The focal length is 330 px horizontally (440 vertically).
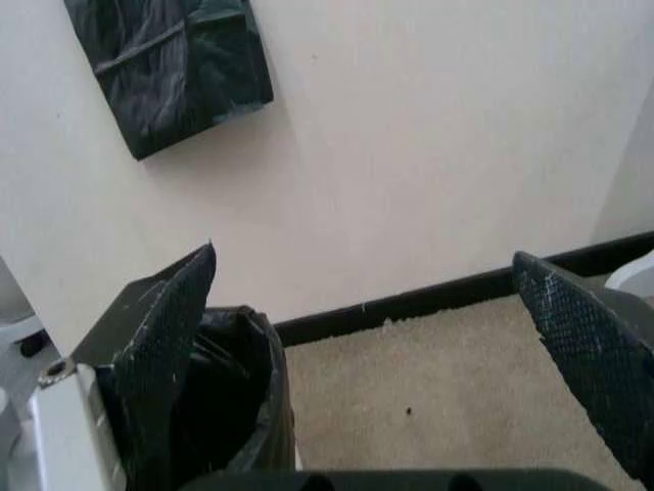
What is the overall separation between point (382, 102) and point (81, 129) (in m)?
0.570

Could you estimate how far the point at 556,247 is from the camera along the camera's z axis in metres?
0.640

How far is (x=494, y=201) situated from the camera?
61.6cm

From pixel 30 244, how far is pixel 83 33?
41.7cm

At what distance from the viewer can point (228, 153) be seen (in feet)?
2.070

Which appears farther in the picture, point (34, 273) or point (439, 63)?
point (34, 273)

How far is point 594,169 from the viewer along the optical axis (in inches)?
22.86

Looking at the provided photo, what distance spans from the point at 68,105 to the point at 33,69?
0.068 meters

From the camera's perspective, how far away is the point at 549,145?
0.571 m

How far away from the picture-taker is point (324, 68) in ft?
1.821

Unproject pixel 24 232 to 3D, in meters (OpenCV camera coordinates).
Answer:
(-0.663, -0.024, 0.722)

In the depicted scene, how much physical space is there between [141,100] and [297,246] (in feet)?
1.116

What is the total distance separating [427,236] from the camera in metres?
0.653

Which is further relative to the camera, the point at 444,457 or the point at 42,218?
the point at 42,218

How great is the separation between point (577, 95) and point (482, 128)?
5.85 inches

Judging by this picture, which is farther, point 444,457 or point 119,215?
point 119,215

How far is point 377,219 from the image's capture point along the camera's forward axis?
64.8 cm

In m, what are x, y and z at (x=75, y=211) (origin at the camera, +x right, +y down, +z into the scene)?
(-0.530, -0.057, 0.696)

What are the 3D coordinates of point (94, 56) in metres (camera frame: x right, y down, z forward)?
(-0.386, -0.238, 0.549)

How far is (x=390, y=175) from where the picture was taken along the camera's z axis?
2.012ft

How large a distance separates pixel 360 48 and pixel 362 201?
0.202m
